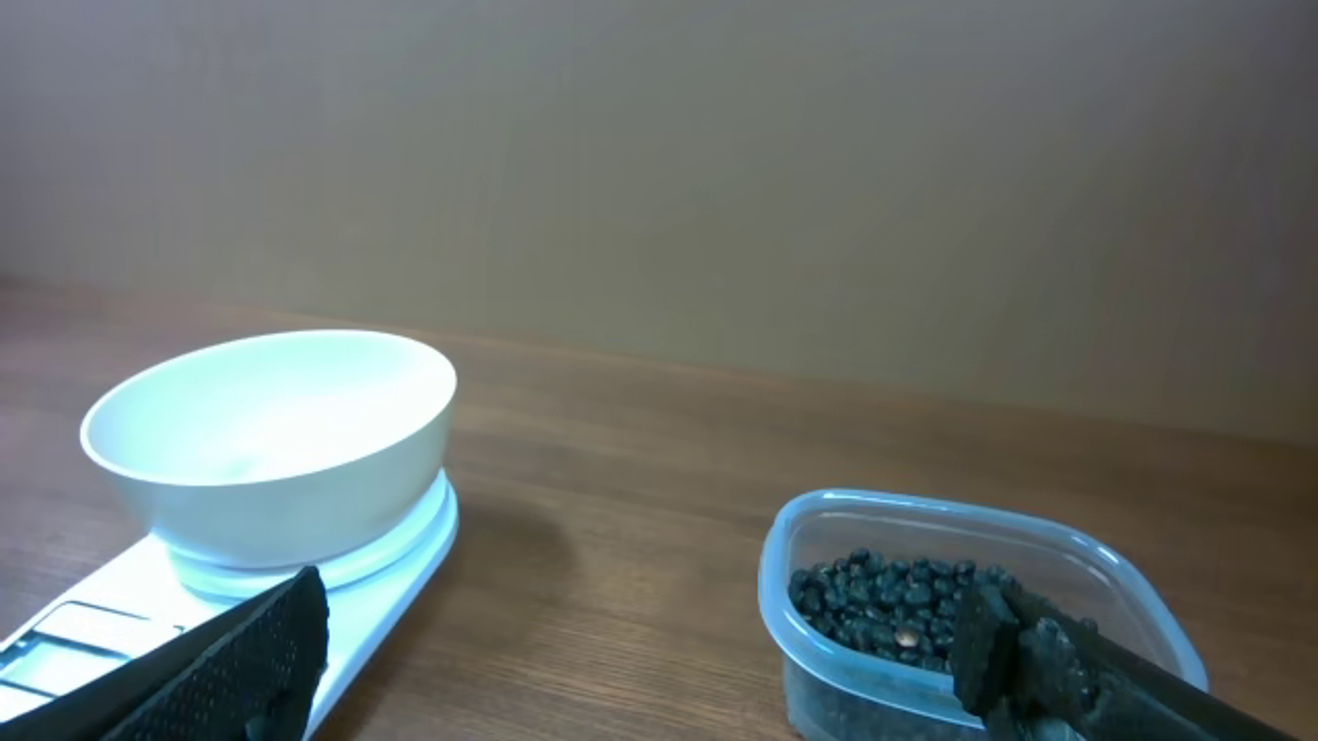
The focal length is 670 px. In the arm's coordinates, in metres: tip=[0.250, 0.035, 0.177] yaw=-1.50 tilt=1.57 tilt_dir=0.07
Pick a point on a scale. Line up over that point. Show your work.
Scale: at (153, 593)
Where the gripper would land: below the image
Gap right in the image ≈ -0.230 m
Gap up in the image ≈ 0.170 m
Image right, in the arm's axes = (cos(yaw), sin(yaw)) = (cos(-1.50), sin(-1.50)) = (0.071, -0.997)
Image up, in the arm's axes = (-sin(yaw), cos(yaw)) = (0.997, 0.071)
Move = gap right × image right + gap up × image up = -0.230 × (0.071, -0.997) + 0.170 × (0.997, 0.071) = (0.153, 0.241) m
Goal = tip + move = (0.250, 0.035) + (0.153, 0.241) = (0.403, 0.276) m
Distance to move = √(0.153² + 0.241²) = 0.285 m
Lined up before the move (within 0.02 m)? 0.285 ≥ 0.02, so no
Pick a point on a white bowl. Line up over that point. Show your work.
White bowl: at (268, 441)
Where the gripper would land: below the image
Gap right in the image ≈ -0.221 m
Gap up in the image ≈ 0.267 m
Image right, in the arm's axes = (cos(yaw), sin(yaw)) = (cos(-1.50), sin(-1.50)) = (0.071, -0.997)
Image up, in the arm's axes = (-sin(yaw), cos(yaw)) = (0.997, 0.071)
Move = gap right × image right + gap up × image up = -0.221 × (0.071, -0.997) + 0.267 × (0.997, 0.071) = (0.251, 0.239) m
Goal = tip + move = (0.250, 0.035) + (0.251, 0.239) = (0.501, 0.274) m
Distance to move = √(0.251² + 0.239²) = 0.347 m
Lined up before the move (within 0.02 m)? 0.347 ≥ 0.02, so no
